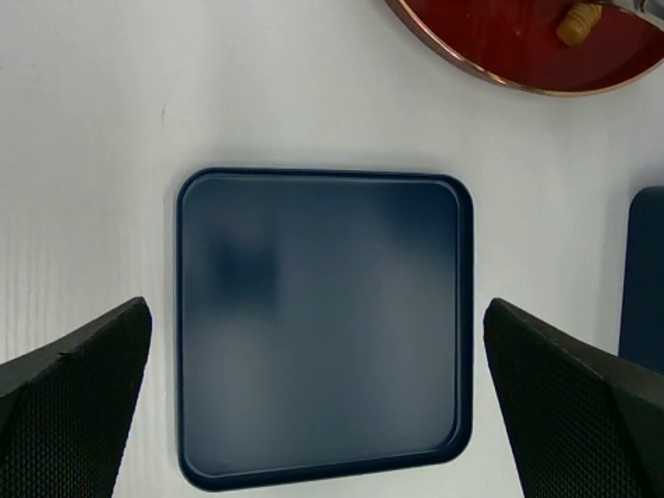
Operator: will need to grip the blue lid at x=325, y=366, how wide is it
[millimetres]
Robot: Approximately 187 millimetres.
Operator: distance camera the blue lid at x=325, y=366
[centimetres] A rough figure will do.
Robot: Approximately 33 centimetres.
